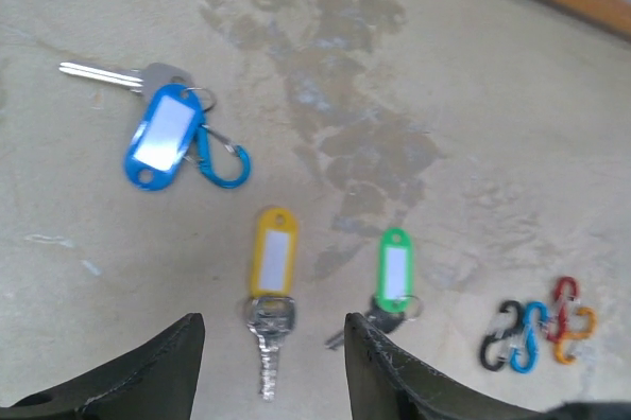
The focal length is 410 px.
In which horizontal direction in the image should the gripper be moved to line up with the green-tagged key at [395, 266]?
right
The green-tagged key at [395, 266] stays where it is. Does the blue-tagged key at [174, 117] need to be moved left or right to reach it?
right
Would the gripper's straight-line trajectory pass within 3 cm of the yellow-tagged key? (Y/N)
Y
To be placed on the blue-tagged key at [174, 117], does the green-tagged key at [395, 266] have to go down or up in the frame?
up
